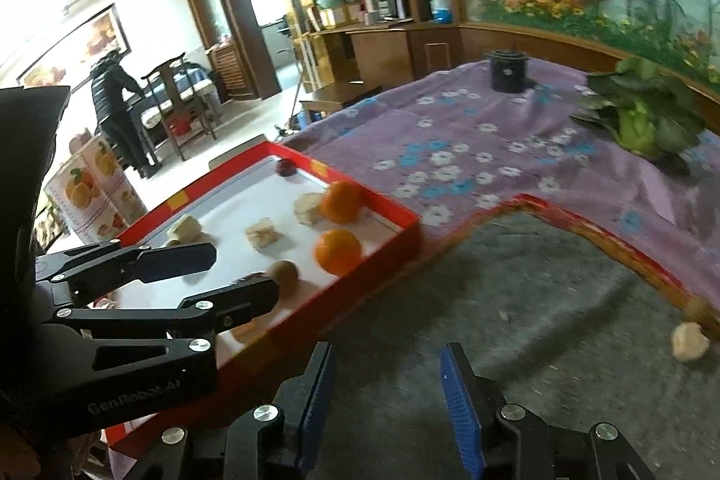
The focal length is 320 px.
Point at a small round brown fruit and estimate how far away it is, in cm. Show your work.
Location: (283, 273)
Edge pixels: (276, 261), (294, 293)
Apparent span = sqrt((294 - 276)**2 + (293 - 261)**2) = 37 px
True span ~ 2.5 cm
Depth = focal length * true span / apparent span = 320 * 2.5 / 37 = 21.6 cm
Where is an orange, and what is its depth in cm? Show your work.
Location: (338, 252)
Edge pixels: (320, 266), (356, 237)
Apparent span = sqrt((356 - 320)**2 + (266 - 237)**2) = 46 px
True span ~ 3.0 cm
Depth = focal length * true span / apparent span = 320 * 3.0 / 46 = 20.9 cm
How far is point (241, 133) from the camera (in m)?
2.512
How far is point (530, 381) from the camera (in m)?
0.154
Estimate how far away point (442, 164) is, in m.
0.303
